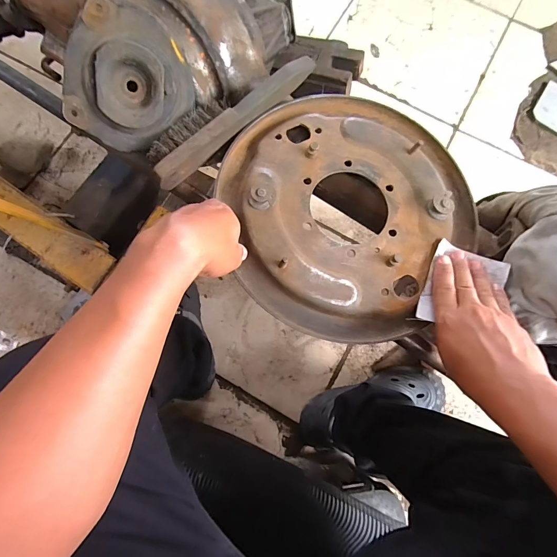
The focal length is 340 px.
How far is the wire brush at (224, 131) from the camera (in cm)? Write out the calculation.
Edges: (159, 180), (312, 59)
Real size across the view ≈ 23.4 cm
Size in pixels = √((312 − 159)² + (180 − 59)²) = 195 px
Depth = focal length × real size ÷ size in pixels = 340 × 23.4 ÷ 195 = 40.8 cm
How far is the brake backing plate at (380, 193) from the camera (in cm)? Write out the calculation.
Edges: (212, 194), (472, 194)
Real size across the view ≈ 30.3 cm
Size in pixels = 472 − 212 = 260 px
Depth = focal length × real size ÷ size in pixels = 340 × 30.3 ÷ 260 = 39.6 cm
